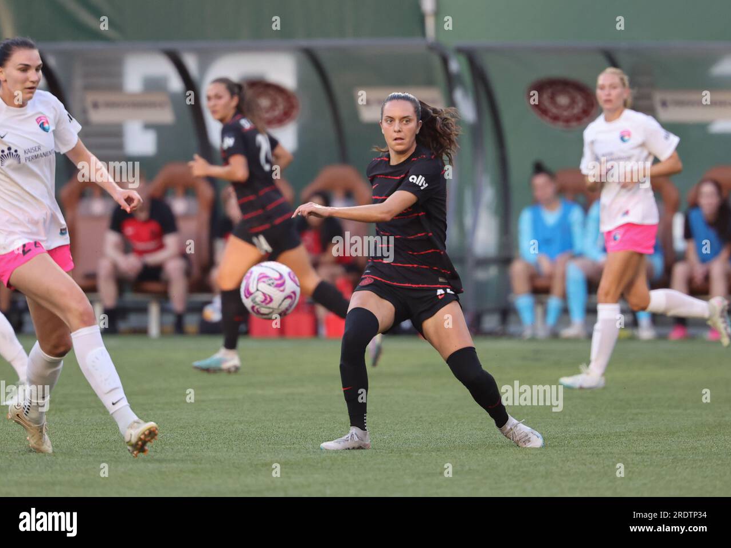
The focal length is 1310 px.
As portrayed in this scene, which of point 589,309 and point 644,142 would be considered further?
point 589,309

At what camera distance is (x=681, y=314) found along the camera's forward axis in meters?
10.3

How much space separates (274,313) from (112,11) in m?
7.51

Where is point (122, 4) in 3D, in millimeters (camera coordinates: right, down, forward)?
(-2972, -3291, 16010)

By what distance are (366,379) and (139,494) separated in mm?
1627

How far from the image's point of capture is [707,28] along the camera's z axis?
16071 mm

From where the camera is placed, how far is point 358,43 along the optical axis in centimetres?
1524

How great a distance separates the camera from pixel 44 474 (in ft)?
18.3

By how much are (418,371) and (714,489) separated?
19.6 ft

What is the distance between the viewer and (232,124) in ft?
35.0

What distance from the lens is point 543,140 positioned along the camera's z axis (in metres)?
16.8

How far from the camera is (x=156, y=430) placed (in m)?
5.78

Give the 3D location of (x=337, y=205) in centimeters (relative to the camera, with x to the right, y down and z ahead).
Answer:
(-34, -83, 1581)

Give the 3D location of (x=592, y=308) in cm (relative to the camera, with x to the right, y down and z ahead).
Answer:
(271, 41, 1566)

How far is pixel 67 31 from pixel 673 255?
7.72 m

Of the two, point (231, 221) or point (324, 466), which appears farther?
point (231, 221)

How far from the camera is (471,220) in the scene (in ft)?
51.8

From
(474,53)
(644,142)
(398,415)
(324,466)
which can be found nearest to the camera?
(324,466)

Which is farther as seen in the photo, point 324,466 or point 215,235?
point 215,235

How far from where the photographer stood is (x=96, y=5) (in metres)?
15.9

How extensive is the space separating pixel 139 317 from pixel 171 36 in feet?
12.7

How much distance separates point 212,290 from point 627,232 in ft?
24.5

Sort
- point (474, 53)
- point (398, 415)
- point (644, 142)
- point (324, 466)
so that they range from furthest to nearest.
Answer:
point (474, 53), point (644, 142), point (398, 415), point (324, 466)
